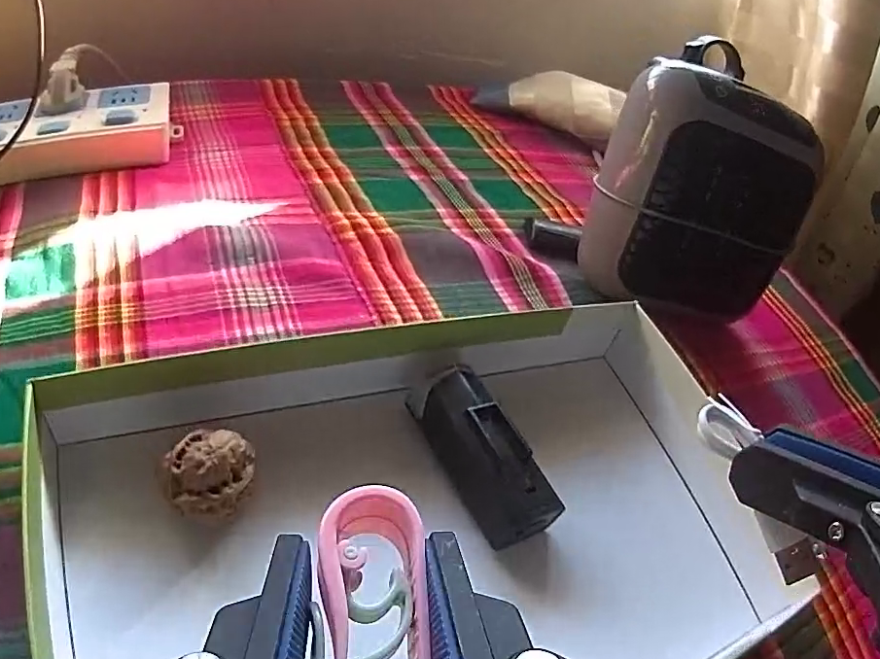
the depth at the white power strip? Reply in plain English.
In camera coordinates, the white power strip has a depth of 30.0 centimetres.
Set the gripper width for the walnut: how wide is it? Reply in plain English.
The width of the walnut is 2.9 centimetres.
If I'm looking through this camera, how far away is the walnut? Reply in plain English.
The estimated depth of the walnut from the camera is 16.9 centimetres.
